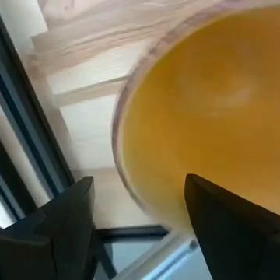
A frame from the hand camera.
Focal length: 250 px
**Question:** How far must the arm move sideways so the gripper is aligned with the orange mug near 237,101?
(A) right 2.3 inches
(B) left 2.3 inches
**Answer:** A

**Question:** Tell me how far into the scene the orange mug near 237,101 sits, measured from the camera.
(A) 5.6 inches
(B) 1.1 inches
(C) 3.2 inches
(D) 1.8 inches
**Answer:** A

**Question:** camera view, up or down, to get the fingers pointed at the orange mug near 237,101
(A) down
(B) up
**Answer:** B

